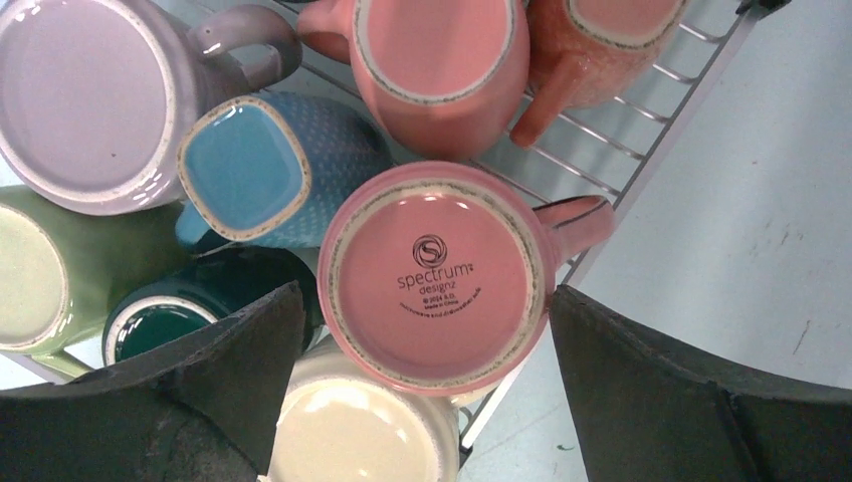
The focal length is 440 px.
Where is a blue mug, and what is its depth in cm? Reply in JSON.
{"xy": [282, 151], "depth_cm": 16.2}
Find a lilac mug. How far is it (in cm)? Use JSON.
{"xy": [114, 74], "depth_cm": 18.4}
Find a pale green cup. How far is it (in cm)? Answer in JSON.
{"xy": [78, 258], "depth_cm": 20.0}
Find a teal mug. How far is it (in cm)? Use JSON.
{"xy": [185, 301], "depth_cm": 19.5}
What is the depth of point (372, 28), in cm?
15.1
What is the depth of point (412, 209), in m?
0.150
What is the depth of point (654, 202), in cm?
29.0
